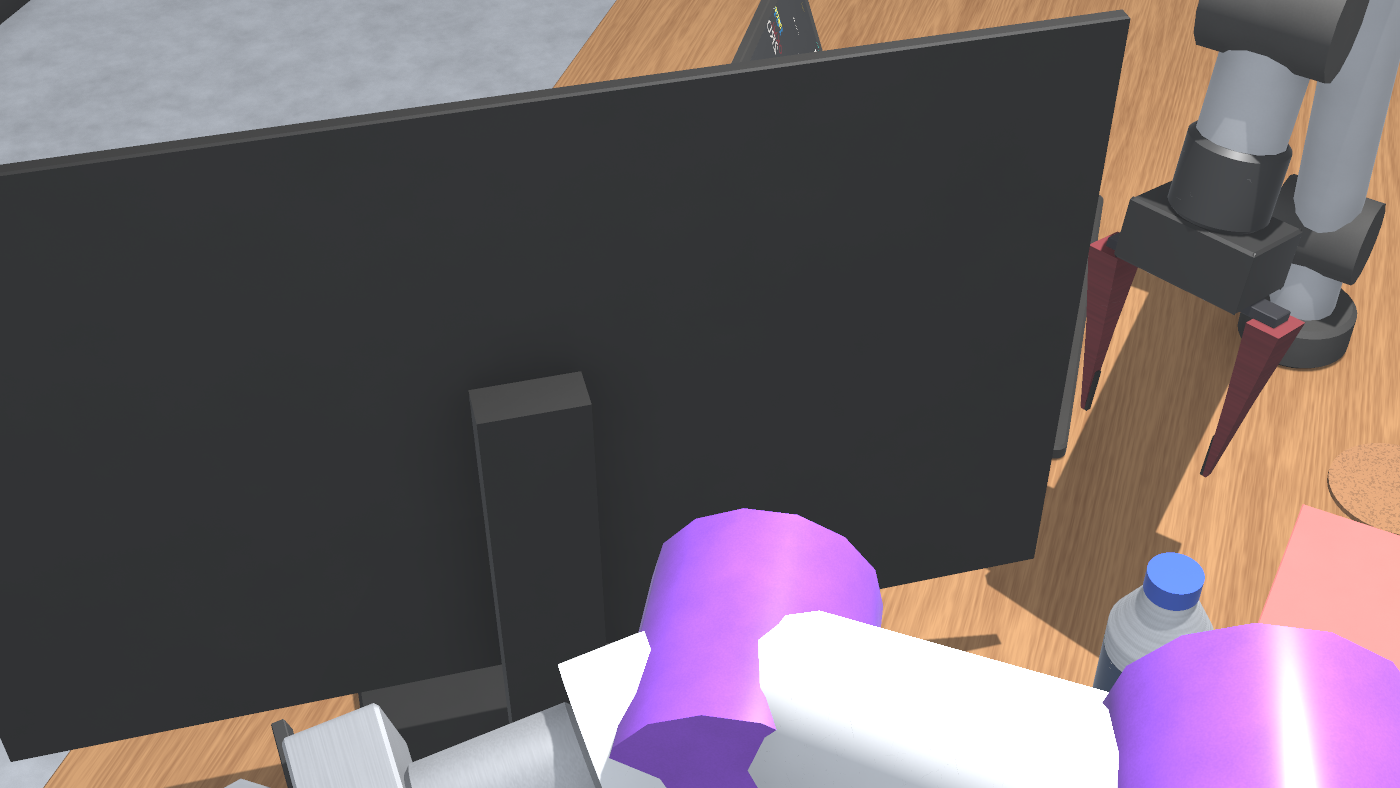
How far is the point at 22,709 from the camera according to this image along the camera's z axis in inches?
35.51

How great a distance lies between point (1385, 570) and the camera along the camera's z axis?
1.083m

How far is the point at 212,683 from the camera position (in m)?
0.925

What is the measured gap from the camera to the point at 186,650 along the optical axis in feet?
2.966

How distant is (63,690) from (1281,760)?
63.8cm

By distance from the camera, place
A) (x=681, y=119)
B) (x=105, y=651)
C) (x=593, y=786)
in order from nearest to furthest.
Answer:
1. (x=593, y=786)
2. (x=681, y=119)
3. (x=105, y=651)

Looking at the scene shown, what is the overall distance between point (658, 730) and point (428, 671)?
0.327 m

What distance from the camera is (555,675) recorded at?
95.0 centimetres

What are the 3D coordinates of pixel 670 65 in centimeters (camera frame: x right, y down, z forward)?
(-2.7, -30.0, 159.5)

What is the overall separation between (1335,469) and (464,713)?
0.609 m

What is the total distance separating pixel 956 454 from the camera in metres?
0.956

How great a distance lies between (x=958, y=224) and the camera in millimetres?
849

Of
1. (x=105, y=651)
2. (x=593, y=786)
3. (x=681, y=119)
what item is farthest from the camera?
(x=105, y=651)

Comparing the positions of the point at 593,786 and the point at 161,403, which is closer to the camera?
the point at 593,786

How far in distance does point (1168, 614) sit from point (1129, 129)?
2.268 feet

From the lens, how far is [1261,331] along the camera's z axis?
0.902 metres

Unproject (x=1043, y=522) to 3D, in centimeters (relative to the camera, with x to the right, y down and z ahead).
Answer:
(22.8, 8.5, 115.9)

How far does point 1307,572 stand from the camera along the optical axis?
1.082 metres

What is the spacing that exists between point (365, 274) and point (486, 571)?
0.208 meters

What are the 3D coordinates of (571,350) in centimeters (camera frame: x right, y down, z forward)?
(-6.2, -2.1, 83.9)

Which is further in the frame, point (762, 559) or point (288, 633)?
point (288, 633)

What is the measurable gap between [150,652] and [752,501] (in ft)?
1.057
